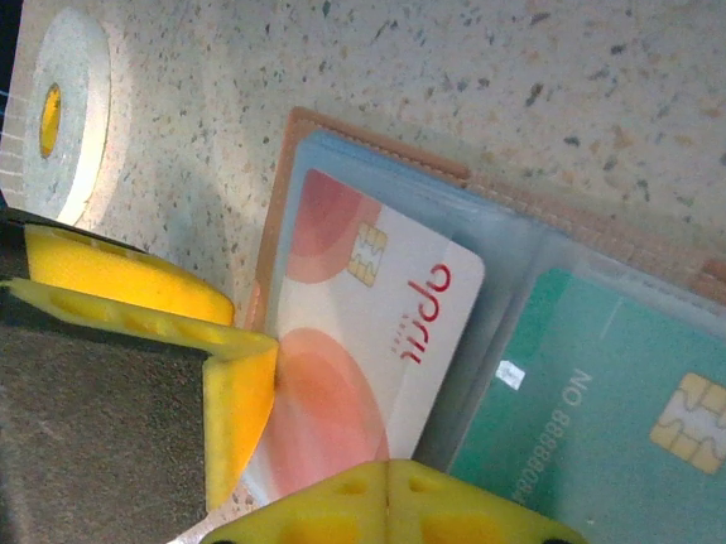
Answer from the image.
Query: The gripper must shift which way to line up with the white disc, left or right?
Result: left
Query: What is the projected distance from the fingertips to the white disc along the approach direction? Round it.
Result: roughly 22 centimeters
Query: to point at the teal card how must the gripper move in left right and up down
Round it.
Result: right by 3 centimeters, up by 2 centimeters
